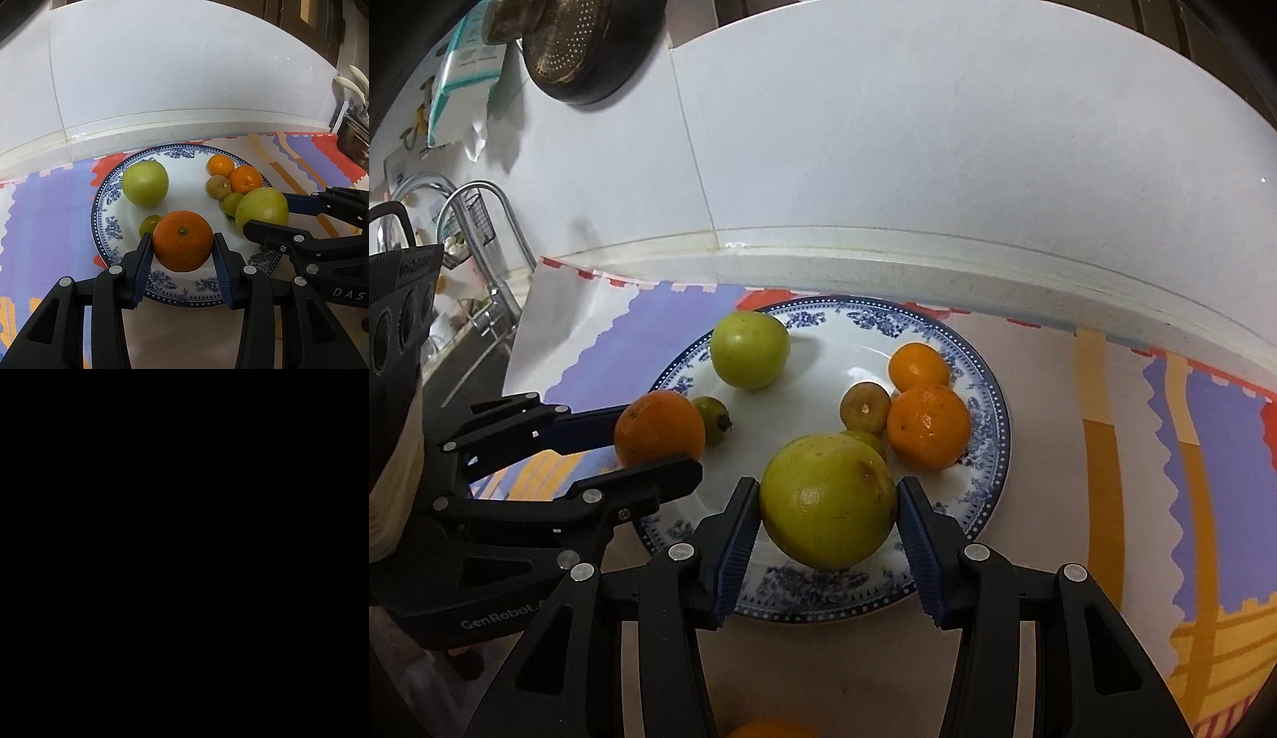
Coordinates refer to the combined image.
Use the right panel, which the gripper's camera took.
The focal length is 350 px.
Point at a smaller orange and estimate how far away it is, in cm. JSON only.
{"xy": [917, 367], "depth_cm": 18.0}
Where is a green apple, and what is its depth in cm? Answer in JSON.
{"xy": [749, 350], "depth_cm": 19.3}
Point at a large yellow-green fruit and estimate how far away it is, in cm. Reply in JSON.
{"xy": [827, 500], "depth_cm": 9.8}
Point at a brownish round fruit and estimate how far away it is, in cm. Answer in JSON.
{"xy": [864, 406], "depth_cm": 17.0}
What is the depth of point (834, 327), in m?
0.245
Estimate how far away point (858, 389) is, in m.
0.178
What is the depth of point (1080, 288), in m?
0.191
